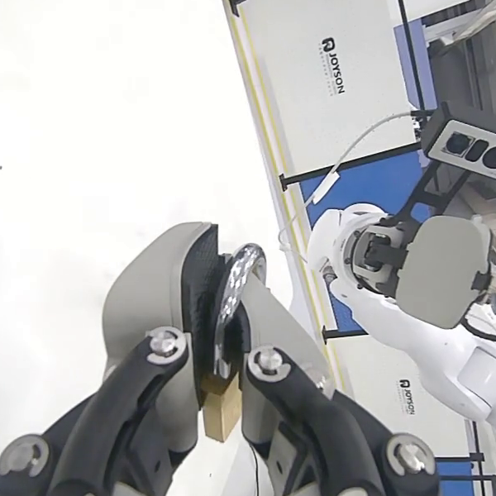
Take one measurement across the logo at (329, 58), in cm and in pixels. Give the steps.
Real span ~ 39.3 cm
Endpoints: (326, 38), (337, 94)
Span in the image = sqrt((337 - 326)**2 + (94 - 38)**2) = 57 px
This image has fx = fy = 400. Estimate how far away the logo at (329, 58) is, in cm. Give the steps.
Depth = focal length * real span / span in the image = 400 * 39.3 / 57 = 275.8 cm
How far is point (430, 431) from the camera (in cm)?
396.8
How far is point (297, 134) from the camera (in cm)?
314.7
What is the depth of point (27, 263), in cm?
23.8
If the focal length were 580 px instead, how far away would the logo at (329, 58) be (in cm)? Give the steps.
Depth = focal length * real span / span in the image = 580 * 39.3 / 57 = 399.9 cm
